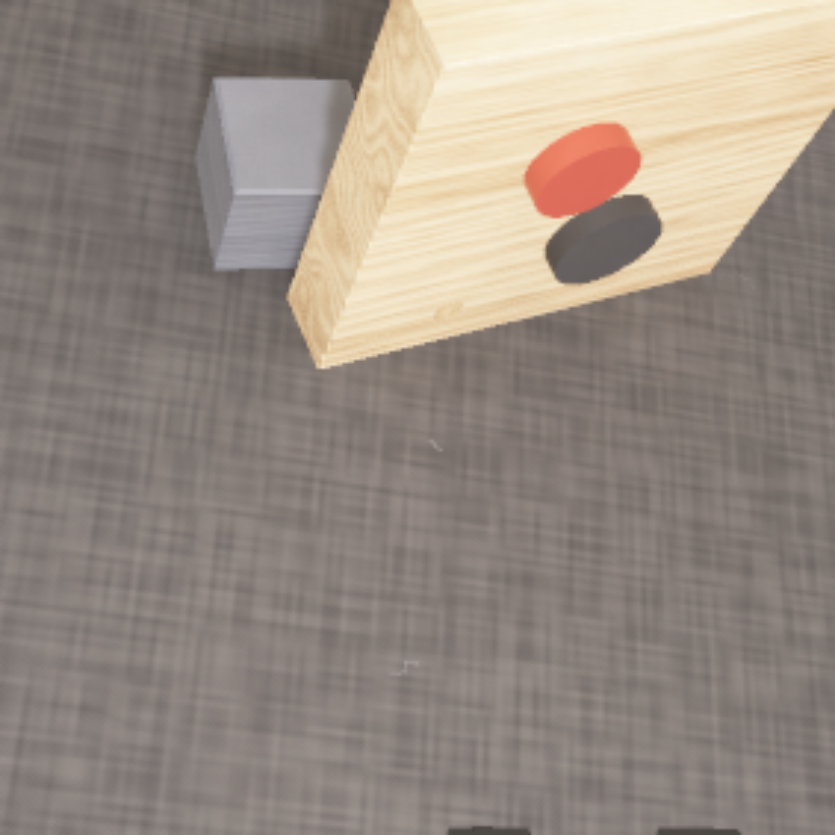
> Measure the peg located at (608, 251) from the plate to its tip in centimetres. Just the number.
0.7
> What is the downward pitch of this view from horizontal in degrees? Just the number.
58
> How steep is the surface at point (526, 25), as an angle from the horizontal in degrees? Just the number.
0
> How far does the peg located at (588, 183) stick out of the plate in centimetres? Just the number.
0.7
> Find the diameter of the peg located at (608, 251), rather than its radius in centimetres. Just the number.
3.2
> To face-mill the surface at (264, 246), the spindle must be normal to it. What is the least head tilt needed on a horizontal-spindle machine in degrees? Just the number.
0
